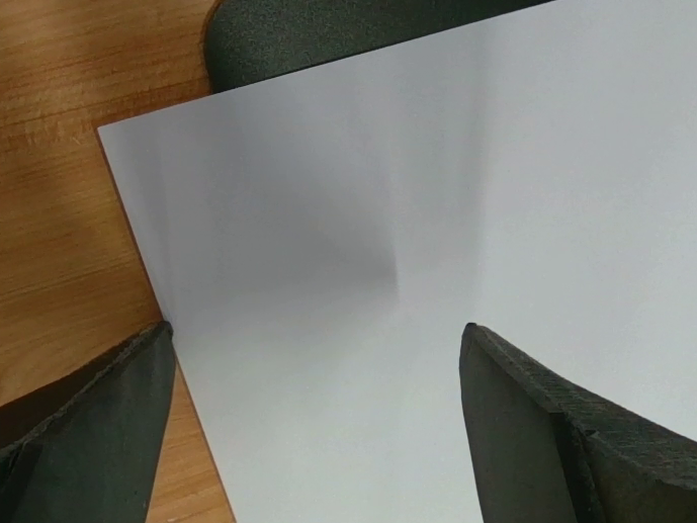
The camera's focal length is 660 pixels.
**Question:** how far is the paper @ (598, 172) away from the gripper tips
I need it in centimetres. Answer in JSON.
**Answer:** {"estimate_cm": 9.7}

